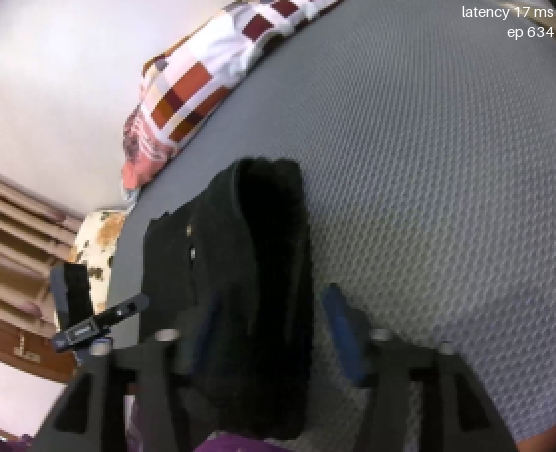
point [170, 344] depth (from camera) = 7cm
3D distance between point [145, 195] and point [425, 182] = 72cm
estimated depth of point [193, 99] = 40cm
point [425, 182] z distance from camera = 12cm
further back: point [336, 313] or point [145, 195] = point [145, 195]
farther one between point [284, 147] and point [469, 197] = point [284, 147]
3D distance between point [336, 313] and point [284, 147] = 18cm
